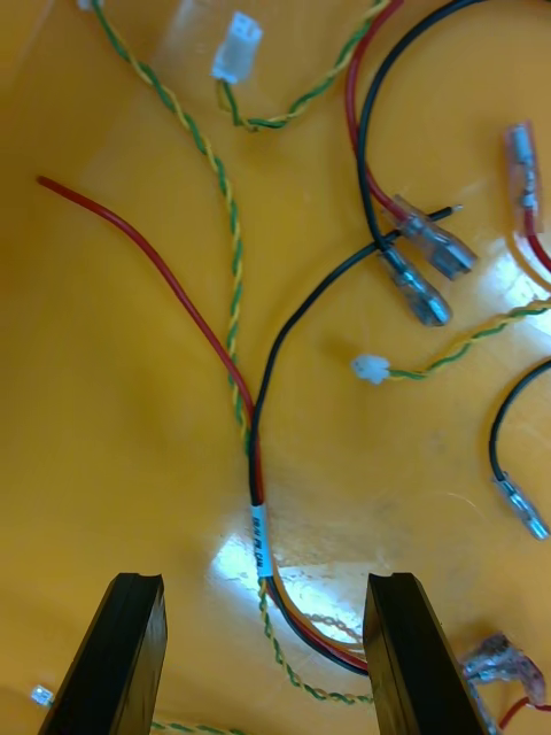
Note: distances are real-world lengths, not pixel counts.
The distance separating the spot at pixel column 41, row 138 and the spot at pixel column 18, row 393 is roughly 59 millimeters.
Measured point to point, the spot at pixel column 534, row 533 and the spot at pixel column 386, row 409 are 56 millimeters apart.
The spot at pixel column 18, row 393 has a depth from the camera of 112 millimeters.
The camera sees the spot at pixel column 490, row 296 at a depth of 106 millimeters.
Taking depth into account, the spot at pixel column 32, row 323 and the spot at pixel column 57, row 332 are 6 millimeters apart.
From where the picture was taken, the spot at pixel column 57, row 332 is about 107 millimeters away.
